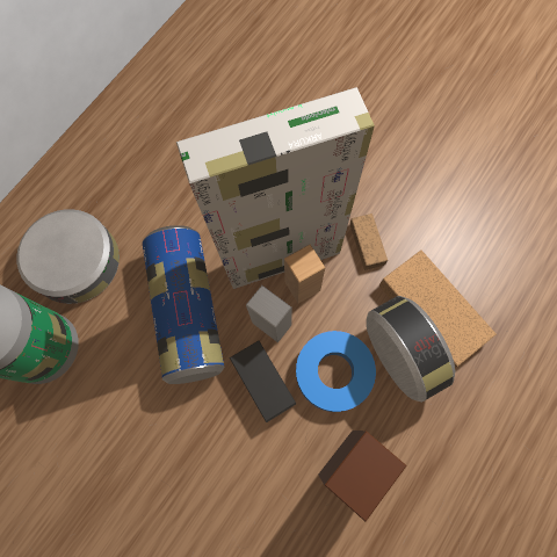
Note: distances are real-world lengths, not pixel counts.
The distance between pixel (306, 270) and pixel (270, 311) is 45 millimetres.
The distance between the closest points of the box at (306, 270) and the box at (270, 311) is 20 millimetres.
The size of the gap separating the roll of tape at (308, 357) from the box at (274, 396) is 10 millimetres.
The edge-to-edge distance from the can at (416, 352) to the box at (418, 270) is 6 millimetres.
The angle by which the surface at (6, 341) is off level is 56°.
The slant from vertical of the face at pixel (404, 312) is 54°.
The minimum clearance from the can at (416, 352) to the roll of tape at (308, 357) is 7 millimetres.
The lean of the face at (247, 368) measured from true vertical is 90°.
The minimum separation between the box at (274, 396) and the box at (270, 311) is 11 millimetres.
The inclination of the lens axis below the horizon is 73°.
